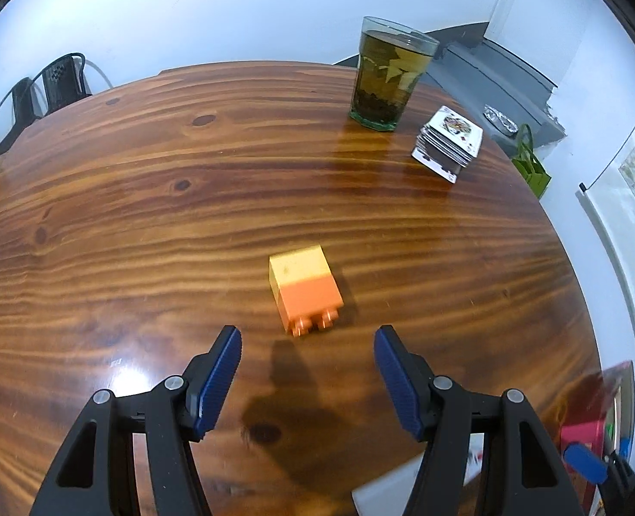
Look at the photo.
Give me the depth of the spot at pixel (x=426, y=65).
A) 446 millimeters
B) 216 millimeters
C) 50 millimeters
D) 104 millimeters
B) 216 millimeters
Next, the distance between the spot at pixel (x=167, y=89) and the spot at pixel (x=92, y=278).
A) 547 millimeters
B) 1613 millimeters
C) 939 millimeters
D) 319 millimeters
D) 319 millimeters
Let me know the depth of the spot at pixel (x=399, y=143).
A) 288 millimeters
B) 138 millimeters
A) 288 millimeters
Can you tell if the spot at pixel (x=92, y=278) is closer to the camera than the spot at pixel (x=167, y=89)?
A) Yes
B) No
A) Yes
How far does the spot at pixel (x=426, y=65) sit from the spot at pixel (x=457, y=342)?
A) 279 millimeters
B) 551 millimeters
A) 279 millimeters
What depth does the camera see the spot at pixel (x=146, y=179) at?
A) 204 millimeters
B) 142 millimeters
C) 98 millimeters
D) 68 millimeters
A) 204 millimeters
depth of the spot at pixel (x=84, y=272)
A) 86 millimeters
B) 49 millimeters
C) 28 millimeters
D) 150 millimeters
D) 150 millimeters
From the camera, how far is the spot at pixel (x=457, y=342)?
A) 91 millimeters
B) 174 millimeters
B) 174 millimeters
